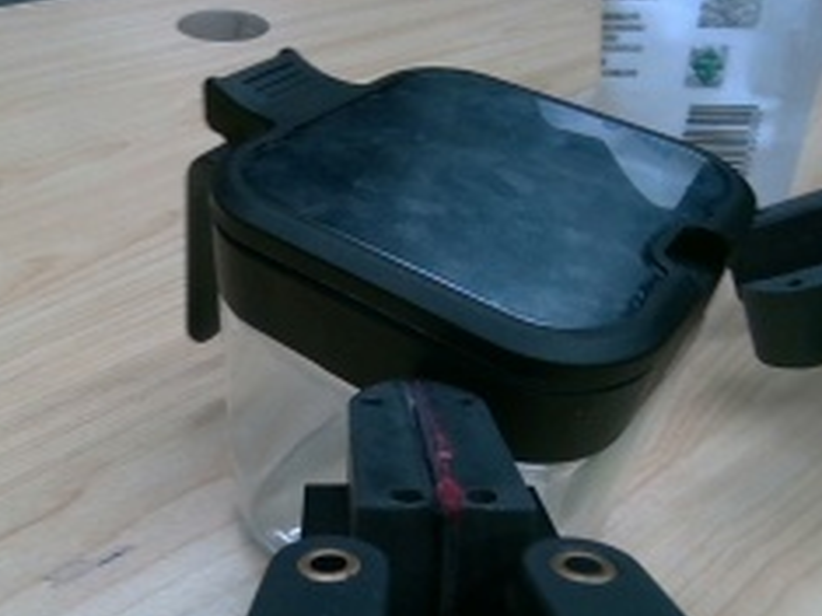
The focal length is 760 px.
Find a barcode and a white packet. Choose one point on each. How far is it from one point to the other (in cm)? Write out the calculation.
Barcode: pixel (718, 124), depth ≈ 25.2 cm
White packet: pixel (715, 43), depth ≈ 24.1 cm
Offset in the image plane ≈ 2.3 cm
Depth offset = 25.2 - 24.1 = 1.1 cm
Total distance = √(offset in the image plane² + depth offset²) = √(2.3² + 1.1²) = 2.5 cm
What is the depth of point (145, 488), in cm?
18.3
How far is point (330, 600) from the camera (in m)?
0.067
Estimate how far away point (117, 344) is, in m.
0.219
